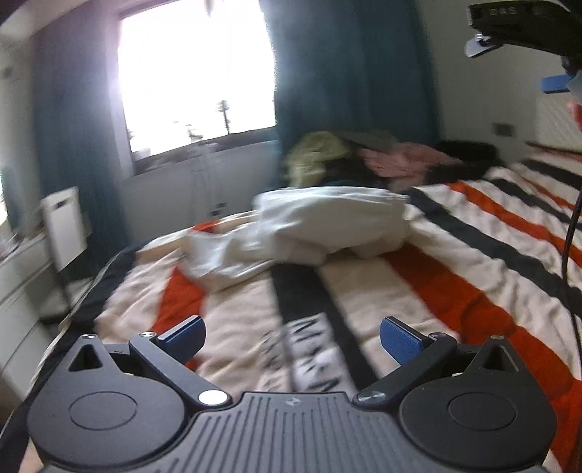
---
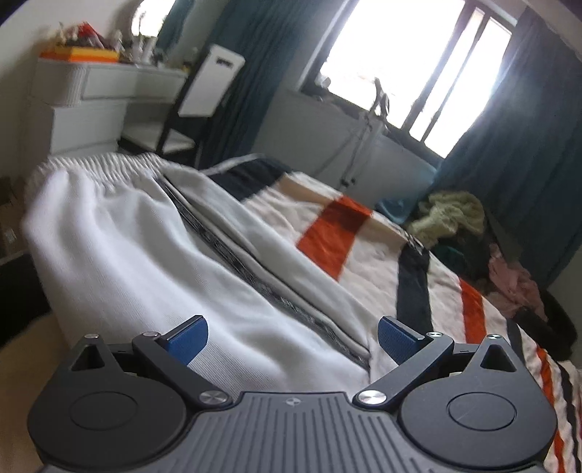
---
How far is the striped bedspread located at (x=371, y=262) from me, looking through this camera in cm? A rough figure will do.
52
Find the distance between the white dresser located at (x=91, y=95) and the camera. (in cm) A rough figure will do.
66
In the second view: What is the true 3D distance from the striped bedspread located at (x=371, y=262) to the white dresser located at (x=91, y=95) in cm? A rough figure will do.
109
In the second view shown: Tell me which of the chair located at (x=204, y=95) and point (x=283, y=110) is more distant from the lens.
point (x=283, y=110)
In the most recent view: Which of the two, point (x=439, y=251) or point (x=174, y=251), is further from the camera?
point (x=439, y=251)
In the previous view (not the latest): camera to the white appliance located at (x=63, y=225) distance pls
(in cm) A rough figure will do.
100
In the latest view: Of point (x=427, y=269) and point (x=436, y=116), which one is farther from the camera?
point (x=436, y=116)
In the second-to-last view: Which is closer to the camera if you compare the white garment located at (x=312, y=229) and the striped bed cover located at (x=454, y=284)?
striped bed cover
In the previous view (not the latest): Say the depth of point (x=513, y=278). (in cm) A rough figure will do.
34
